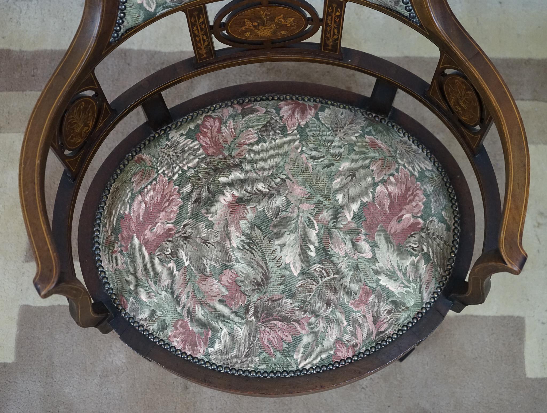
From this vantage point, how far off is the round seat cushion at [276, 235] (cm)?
99.0 cm from the camera.
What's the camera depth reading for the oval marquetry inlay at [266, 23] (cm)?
Close to 95.4 cm.
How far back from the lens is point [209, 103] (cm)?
Somewhere near 104.4 cm.
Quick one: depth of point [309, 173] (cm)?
It's roughly 101.1 cm from the lens.
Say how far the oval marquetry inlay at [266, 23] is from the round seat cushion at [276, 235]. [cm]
Around 25.8 cm.
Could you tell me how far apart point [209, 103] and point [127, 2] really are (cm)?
~19.8 cm
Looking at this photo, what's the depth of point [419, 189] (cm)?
Approximately 100.3 cm.
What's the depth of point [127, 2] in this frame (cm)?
Maybe 88.7 cm.
